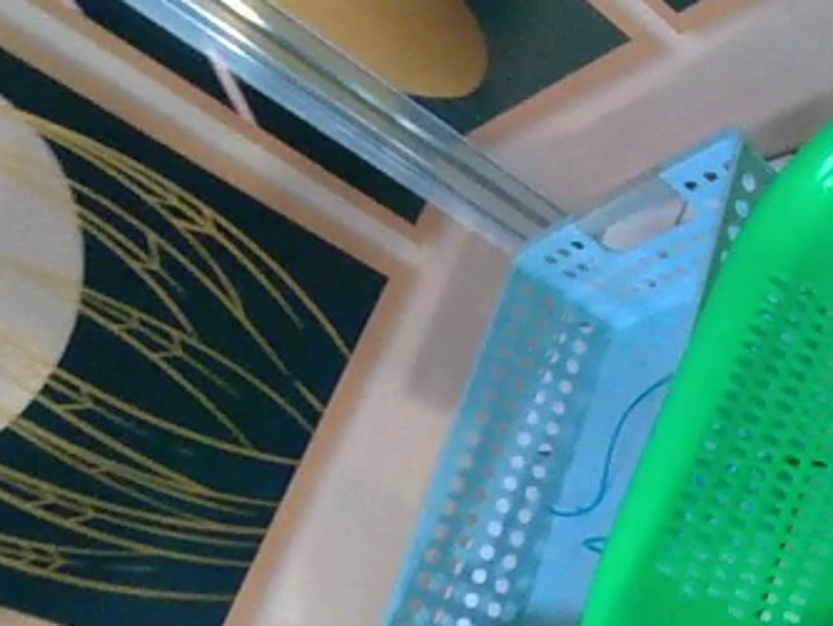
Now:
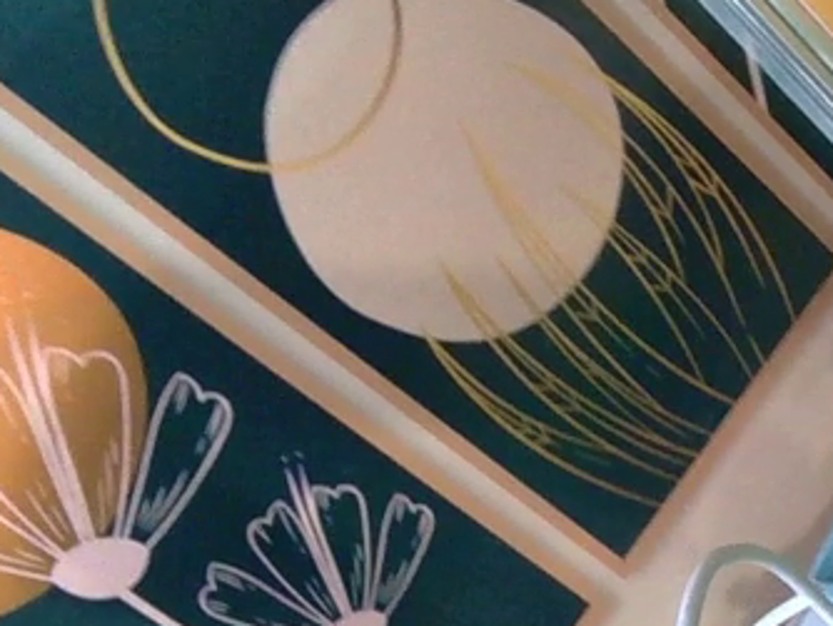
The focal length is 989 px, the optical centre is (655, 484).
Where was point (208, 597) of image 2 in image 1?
out of view
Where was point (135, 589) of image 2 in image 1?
out of view
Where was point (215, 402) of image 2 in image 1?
out of view
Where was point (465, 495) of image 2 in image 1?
out of view
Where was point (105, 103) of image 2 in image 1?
out of view
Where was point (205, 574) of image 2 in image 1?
out of view
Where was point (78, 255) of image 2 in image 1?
out of view
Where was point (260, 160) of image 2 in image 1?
out of view
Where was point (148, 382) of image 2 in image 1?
out of view
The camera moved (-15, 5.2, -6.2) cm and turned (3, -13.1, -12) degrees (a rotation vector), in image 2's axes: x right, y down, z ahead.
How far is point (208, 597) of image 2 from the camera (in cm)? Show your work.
Match in image 1: out of view, so can't triangulate
Depth by eye: about 66.8 cm
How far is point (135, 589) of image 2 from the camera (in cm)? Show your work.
Match in image 1: out of view, so can't triangulate
Depth by eye: about 65.0 cm
